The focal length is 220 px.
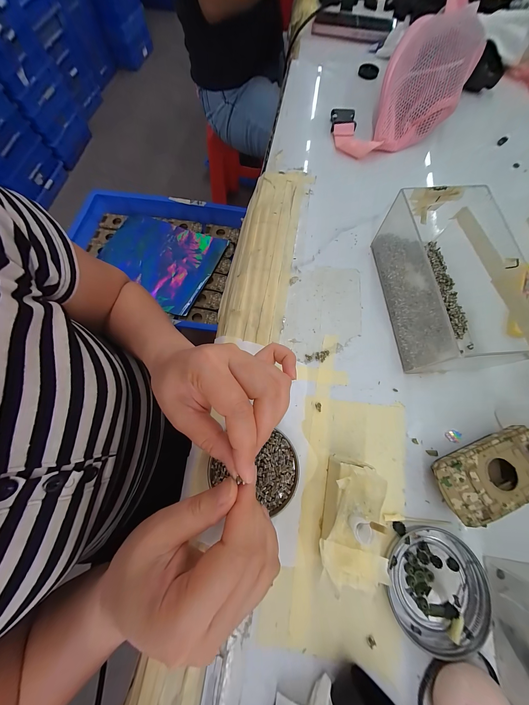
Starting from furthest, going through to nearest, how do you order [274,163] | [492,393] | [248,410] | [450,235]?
[274,163] > [450,235] > [492,393] > [248,410]

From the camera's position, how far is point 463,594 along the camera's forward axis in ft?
0.592

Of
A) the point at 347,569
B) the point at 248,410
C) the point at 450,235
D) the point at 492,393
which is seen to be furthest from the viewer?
the point at 450,235

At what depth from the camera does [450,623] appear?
174 millimetres

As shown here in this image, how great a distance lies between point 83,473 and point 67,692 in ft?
0.624

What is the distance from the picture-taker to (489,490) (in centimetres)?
18.2

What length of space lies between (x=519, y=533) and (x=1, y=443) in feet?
1.361

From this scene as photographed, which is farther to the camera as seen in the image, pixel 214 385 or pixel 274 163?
pixel 274 163

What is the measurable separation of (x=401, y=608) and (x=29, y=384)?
1.079 ft

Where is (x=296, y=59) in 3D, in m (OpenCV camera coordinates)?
(0.061, -0.562, 0.427)

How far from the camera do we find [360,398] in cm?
23.0

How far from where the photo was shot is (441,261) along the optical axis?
276 millimetres

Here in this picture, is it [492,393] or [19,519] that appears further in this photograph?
[492,393]

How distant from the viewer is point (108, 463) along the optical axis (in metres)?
0.210

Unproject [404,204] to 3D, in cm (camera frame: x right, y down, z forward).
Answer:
(15.1, -15.9, 24.0)

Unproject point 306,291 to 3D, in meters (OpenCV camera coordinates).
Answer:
(0.051, -0.074, 0.267)

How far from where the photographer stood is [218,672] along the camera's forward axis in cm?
16.4

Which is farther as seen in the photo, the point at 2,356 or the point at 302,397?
the point at 302,397

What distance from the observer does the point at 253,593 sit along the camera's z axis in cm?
12.8

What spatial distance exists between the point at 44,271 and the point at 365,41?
2.333ft

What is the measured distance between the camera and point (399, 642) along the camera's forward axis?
0.172m

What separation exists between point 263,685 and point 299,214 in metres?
0.460

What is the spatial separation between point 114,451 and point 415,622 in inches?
11.48
